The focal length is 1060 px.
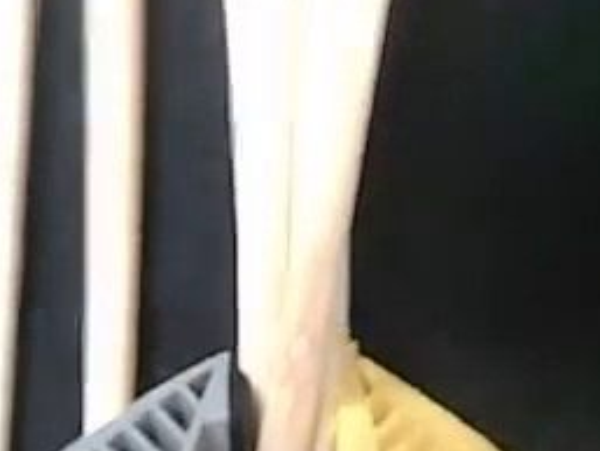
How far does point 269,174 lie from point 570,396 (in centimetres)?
4.8

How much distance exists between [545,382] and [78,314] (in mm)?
59

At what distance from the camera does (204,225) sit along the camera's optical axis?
0.414 ft

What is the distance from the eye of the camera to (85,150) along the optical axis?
12.3 cm

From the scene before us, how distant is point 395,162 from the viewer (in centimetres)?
12.2

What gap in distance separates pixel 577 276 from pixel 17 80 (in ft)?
0.23

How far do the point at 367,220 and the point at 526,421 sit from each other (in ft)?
0.11

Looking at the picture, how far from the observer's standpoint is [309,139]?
0.12 meters

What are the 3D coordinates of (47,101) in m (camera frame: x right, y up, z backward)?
(-0.029, 0.014, -0.121)

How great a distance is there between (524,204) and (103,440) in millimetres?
55

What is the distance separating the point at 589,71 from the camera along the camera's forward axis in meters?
0.12

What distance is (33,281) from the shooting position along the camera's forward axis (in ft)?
0.43

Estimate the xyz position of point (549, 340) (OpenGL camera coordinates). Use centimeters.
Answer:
(3.1, -1.4, -13.1)

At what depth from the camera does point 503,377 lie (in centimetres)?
13.3

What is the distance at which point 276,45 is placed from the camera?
116 millimetres

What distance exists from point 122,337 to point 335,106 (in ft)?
0.13

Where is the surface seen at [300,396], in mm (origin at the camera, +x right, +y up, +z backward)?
(0, -20, -124)

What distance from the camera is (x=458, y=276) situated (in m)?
0.13
